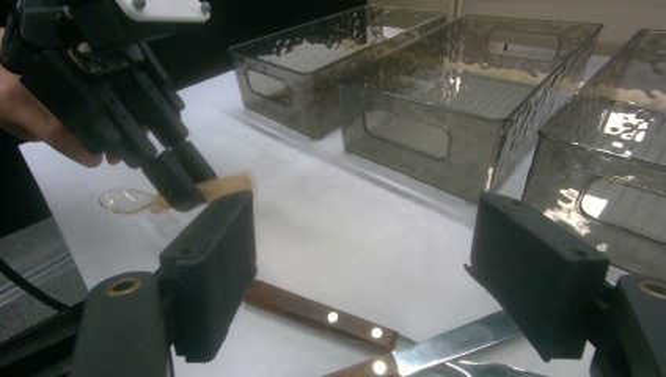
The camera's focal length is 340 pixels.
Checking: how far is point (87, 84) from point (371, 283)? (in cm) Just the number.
20.6
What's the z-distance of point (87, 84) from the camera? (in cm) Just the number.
18.9
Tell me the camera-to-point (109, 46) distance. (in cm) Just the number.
18.9
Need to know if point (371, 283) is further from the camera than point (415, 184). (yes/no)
No.
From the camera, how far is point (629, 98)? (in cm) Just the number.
37.0
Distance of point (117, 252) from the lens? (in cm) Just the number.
27.2
